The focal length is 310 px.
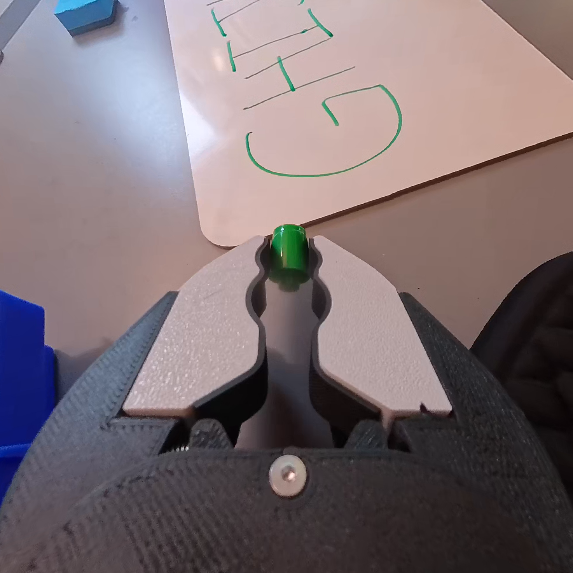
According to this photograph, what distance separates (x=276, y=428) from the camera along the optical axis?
0.142m

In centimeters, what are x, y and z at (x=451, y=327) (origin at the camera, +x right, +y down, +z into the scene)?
(7.4, 1.7, 14.1)

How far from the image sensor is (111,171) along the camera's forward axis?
220 millimetres

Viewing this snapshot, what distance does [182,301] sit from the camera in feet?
0.302

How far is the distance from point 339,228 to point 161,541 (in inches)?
5.82

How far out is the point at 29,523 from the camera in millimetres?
51

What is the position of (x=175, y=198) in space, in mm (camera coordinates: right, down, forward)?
(-72, -58, 200)

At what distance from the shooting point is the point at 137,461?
2.29 inches

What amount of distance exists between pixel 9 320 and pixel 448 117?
24.7 centimetres

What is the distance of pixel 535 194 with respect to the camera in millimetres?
154

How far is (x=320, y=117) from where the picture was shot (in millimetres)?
198

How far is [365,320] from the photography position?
0.086 m

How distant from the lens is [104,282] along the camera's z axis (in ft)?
0.614

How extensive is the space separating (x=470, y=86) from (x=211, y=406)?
0.229 m

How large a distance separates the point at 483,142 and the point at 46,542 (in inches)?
8.70

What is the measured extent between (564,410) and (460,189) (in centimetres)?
10.9

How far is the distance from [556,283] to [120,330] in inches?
8.11

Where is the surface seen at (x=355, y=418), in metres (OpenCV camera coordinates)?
(0.015, 0.028, 0.071)
